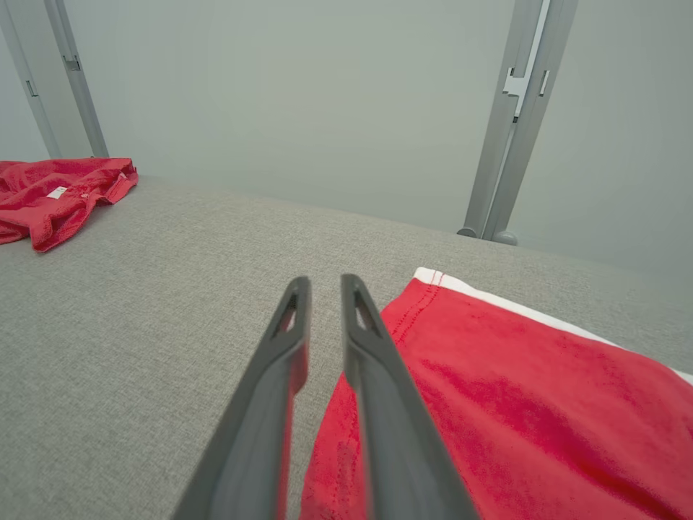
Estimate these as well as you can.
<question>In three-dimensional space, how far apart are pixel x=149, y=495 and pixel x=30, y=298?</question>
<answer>21 centimetres</answer>
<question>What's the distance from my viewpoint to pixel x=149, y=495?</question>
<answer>16 centimetres</answer>
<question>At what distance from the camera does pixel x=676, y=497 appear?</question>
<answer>13 centimetres</answer>
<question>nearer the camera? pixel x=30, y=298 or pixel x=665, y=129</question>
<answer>Pixel x=30, y=298</answer>
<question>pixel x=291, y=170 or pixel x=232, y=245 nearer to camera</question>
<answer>Pixel x=232, y=245</answer>
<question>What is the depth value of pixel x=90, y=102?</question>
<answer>87 centimetres</answer>
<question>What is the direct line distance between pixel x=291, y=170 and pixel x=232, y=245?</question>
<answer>46 centimetres</answer>
